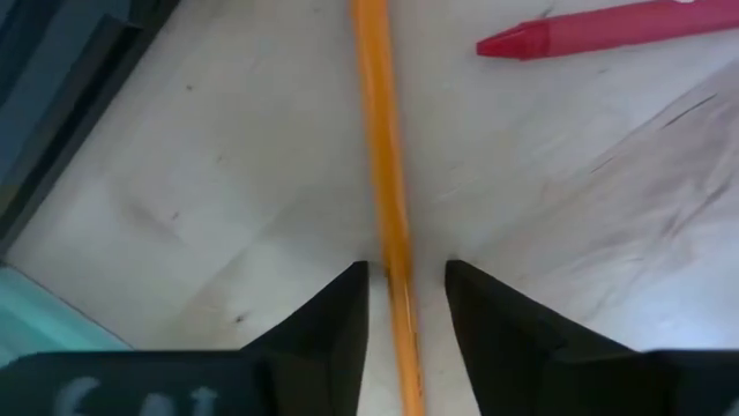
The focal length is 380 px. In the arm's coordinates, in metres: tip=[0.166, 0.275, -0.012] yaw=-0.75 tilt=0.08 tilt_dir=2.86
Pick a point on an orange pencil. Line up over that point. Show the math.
Orange pencil: pixel (390, 201)
Spot straight below the gripper: (407, 276)
Offset right in the image ~ -0.005 m
Offset up in the image ~ 0.027 m
Image right, in the arm's axes = (cos(yaw), sin(yaw)) = (cos(-0.75), sin(-0.75)) = (0.732, -0.682)
Image up, in the arm's axes = (-sin(yaw), cos(yaw)) = (0.682, 0.732)
Move = offset right * image right + offset up * image up = -0.005 * (0.732, -0.682) + 0.027 * (0.682, 0.732) = (0.015, 0.023) m
Target = tip + move = (0.166, 0.275) + (0.015, 0.023) = (0.181, 0.298) m
Distance to move = sqrt(0.015**2 + 0.023**2) = 0.027 m
Lined up before moving (within 0.02 m)? 0.027 >= 0.02, so no
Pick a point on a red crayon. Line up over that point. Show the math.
Red crayon: pixel (637, 23)
Spot straight below the gripper: (407, 276)
Offset right in the image ~ 0.043 m
Offset up in the image ~ 0.066 m
Image right, in the arm's axes = (cos(yaw), sin(yaw)) = (cos(-0.75), sin(-0.75)) = (0.732, -0.682)
Image up, in the arm's axes = (-sin(yaw), cos(yaw)) = (0.682, 0.732)
Move = offset right * image right + offset up * image up = 0.043 * (0.732, -0.682) + 0.066 * (0.682, 0.732) = (0.076, 0.019) m
Target = tip + move = (0.166, 0.275) + (0.076, 0.019) = (0.242, 0.294) m
Distance to move = sqrt(0.076**2 + 0.019**2) = 0.078 m
Lined up before moving (within 0.02 m)? 0.078 >= 0.02, so no
